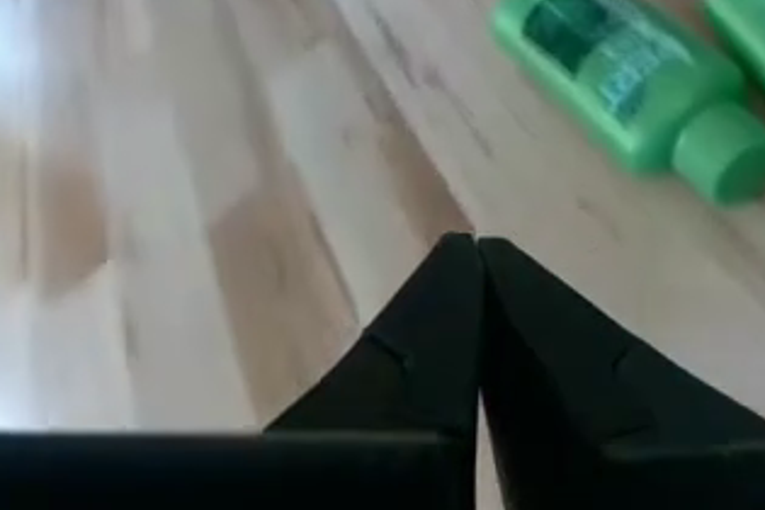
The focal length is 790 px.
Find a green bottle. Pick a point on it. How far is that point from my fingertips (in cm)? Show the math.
Where the fingertips would meet: at (477, 289), depth ~ 11.0 cm
Green bottle: at (644, 81), depth ~ 20.1 cm
Forward = object depth - fingertip depth = 20.1 - 11.0 = 9.1 cm
Right of the fingertips ~ 5.1 cm
Down from the fingertips ~ -3.7 cm
Distance = sqrt(forward**2 + right**2 + down**2) = sqrt(9.1**2 + 5.1**2 + (-3.7)**2) = 11.1 cm
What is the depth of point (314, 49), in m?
0.32
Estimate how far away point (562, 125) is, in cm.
24.1
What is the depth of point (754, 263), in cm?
18.9
